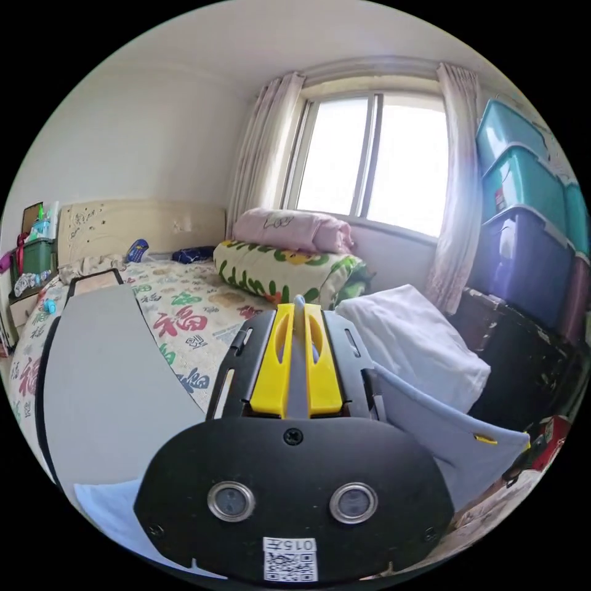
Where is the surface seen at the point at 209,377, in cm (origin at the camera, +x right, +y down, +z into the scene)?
(-28.9, 24.9, 49.1)

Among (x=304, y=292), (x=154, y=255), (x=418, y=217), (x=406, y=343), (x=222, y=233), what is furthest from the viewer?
(x=222, y=233)

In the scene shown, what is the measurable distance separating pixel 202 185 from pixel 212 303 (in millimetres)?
2145

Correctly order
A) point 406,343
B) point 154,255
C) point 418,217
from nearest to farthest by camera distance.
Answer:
1. point 406,343
2. point 418,217
3. point 154,255

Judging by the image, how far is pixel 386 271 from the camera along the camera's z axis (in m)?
1.29

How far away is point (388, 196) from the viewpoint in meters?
1.38

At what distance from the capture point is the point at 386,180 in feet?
4.41

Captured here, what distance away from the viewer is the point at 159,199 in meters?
1.55

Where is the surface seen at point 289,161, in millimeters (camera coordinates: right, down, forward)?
(-107, -1894, 1890)

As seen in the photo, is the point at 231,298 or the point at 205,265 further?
the point at 205,265

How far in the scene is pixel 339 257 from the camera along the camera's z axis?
0.98m

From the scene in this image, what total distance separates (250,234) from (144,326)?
1.03 meters

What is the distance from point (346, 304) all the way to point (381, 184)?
1.65m

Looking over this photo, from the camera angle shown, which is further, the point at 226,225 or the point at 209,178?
the point at 226,225

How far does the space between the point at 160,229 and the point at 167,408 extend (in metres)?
2.31

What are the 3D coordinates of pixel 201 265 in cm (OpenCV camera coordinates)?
(-104.7, -38.8, 169.1)

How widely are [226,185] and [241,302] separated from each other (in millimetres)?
2325

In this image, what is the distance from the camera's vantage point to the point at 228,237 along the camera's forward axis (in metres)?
2.35

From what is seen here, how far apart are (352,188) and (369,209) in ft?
1.06

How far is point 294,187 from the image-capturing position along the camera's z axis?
2.01 metres

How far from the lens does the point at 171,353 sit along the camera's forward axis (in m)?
0.53

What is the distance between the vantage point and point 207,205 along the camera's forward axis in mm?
2148
